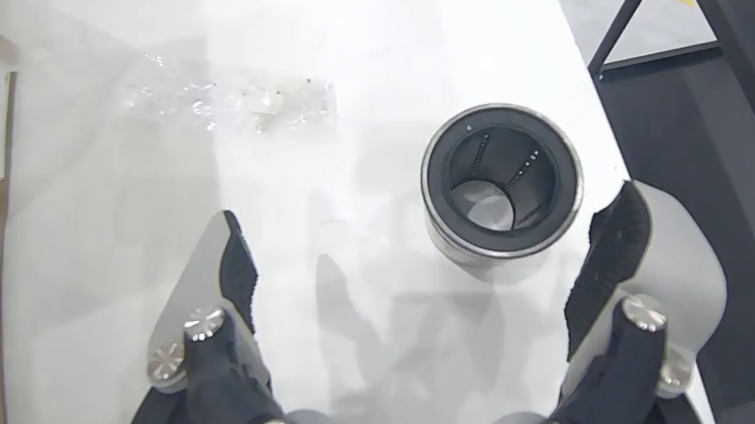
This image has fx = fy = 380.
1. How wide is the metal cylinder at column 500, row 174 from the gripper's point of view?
Roughly 5.5 centimeters.
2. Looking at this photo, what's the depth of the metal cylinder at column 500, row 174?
About 17.1 centimeters from the camera.
